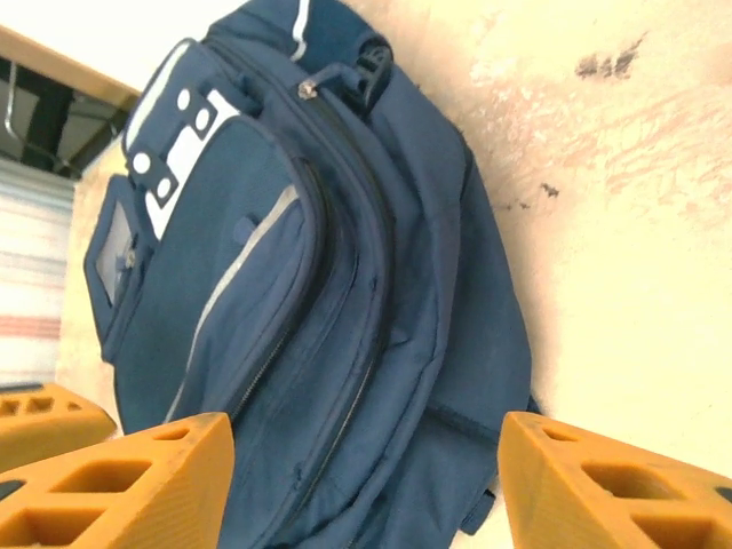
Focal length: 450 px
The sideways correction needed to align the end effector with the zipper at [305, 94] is 0.04 metres to the left.
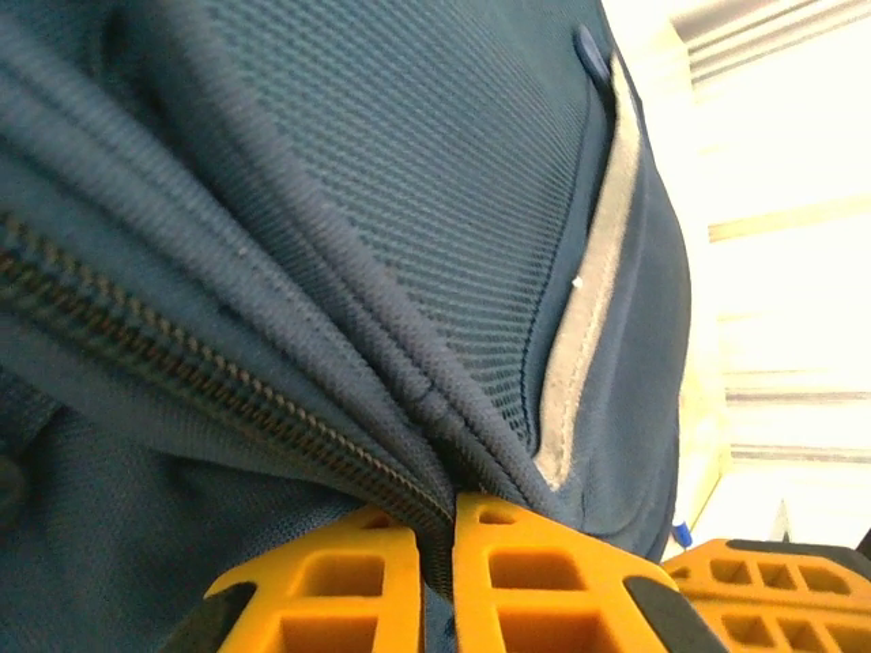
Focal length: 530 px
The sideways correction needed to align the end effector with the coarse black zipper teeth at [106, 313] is 0.03 metres to the left.
